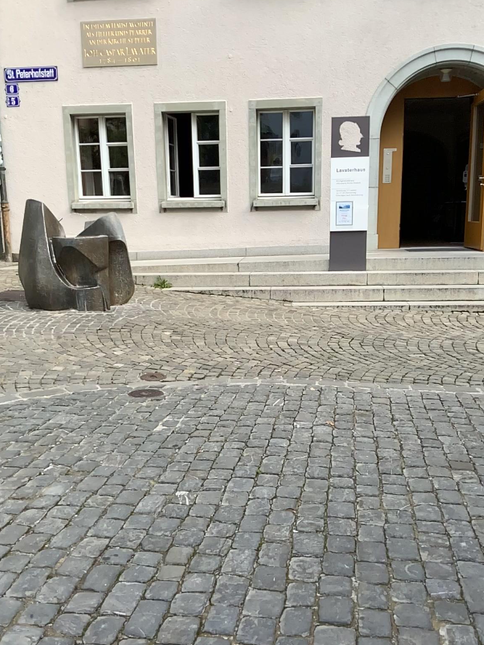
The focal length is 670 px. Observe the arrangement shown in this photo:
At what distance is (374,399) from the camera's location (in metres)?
4.73

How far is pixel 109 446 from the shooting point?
149 inches

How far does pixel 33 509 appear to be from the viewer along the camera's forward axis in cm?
295

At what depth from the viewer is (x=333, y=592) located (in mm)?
2331

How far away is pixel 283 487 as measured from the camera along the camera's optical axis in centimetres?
321

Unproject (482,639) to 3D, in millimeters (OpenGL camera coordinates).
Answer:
(762, -1006, -2078)

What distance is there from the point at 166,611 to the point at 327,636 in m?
0.54

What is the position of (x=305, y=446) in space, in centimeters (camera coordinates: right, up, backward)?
(36, -71, -379)

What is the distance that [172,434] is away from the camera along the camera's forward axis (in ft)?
13.1

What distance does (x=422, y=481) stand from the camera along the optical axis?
10.9 feet

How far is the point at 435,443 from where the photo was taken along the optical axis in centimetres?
388

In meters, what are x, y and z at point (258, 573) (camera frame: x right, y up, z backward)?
(0.06, -0.93, -2.45)

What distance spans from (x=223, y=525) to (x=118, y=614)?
716mm

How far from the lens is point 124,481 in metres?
3.28
